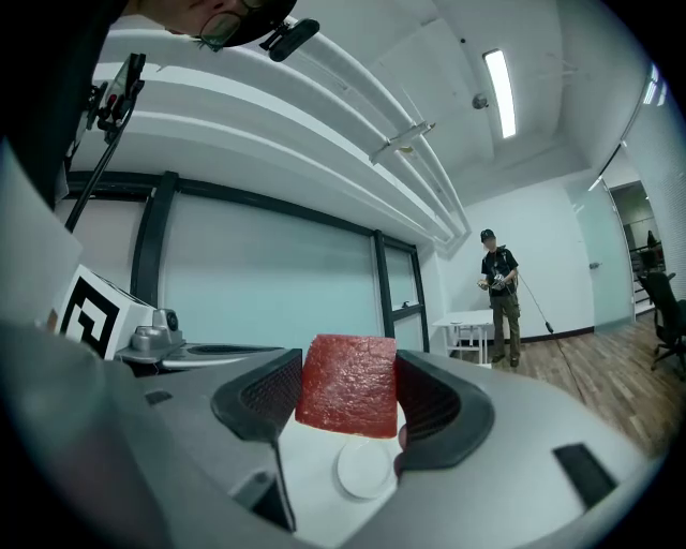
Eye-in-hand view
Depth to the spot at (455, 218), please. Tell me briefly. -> Roughly 2.63 m.
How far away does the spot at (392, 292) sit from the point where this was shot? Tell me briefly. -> 1.78 m or so.
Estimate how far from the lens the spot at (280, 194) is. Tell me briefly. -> Roughly 0.91 m from the viewpoint.
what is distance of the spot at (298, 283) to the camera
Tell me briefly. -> Maybe 1.05 m.
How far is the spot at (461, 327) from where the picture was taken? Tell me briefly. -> 1.86 m, roughly.
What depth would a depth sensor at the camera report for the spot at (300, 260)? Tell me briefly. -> 1.09 m, roughly.
